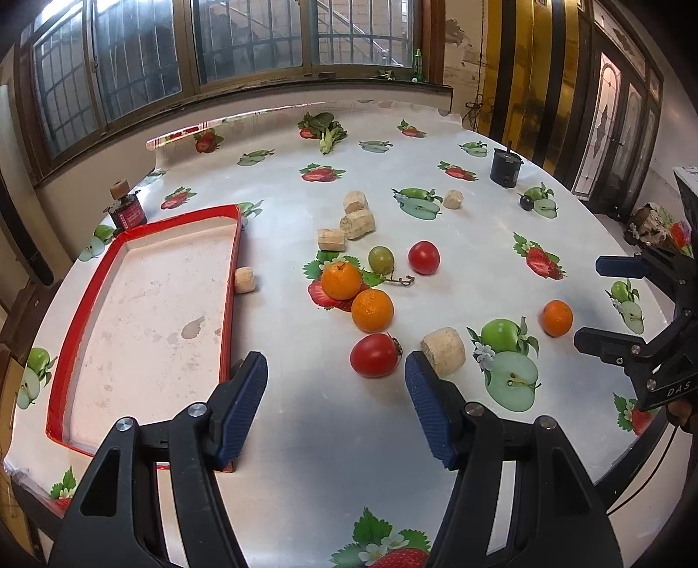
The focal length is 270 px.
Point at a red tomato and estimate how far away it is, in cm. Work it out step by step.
Location: (423, 257)
Endpoints: (424, 240), (424, 275)
Apparent span = 275 - 240 = 35 px
Real span ~ 3.4 cm
Distance = focal length * real span / apparent span = 270 * 3.4 / 35 = 26.2 cm
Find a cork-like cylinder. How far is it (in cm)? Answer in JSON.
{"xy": [444, 351], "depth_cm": 17.3}
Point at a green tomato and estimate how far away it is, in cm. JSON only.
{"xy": [381, 259], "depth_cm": 25.4}
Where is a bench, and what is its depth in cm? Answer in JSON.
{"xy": [306, 437], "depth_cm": 16.3}
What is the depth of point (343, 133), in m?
0.581
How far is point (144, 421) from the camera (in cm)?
15.9
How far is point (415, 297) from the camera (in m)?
0.246
